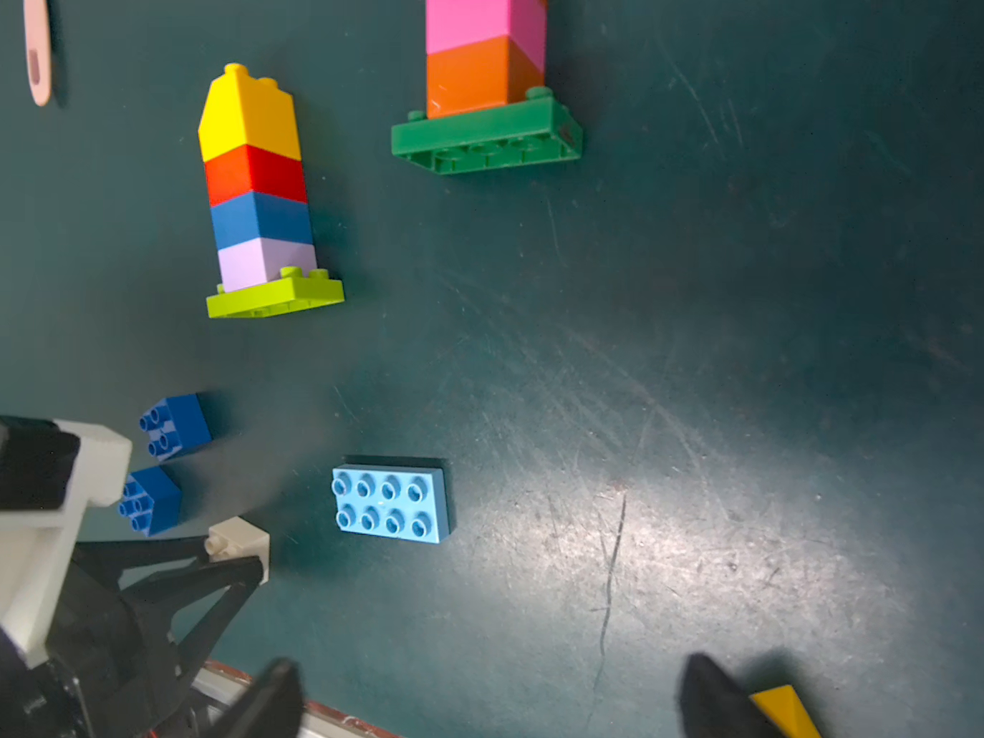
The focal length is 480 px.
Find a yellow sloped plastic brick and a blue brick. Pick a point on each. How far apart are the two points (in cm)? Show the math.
Yellow sloped plastic brick: at (248, 113), depth ≈ 21.5 cm
Blue brick: at (391, 501), depth ≈ 23.5 cm
Offset in the image plane ≈ 17.6 cm
Depth offset = 23.5 - 21.5 = 2.0 cm
Straight-line distance = sqrt(offset in the image plane^2 + depth offset^2) = sqrt(17.6^2 + 2.0^2) = 17.7 cm
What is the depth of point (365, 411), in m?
0.25
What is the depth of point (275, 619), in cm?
31.3
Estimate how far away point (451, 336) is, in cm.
21.8
